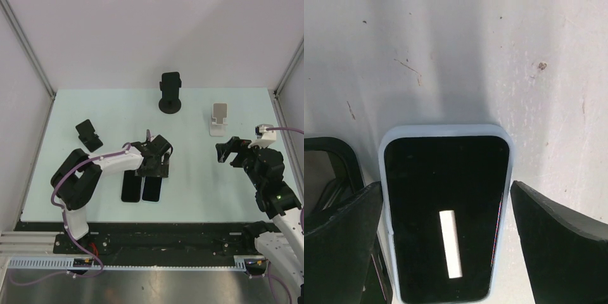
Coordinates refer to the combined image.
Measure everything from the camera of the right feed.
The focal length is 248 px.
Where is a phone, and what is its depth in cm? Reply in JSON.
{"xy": [446, 216], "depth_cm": 15.8}
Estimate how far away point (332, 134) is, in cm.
13.8
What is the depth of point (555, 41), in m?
0.126
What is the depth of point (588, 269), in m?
0.067
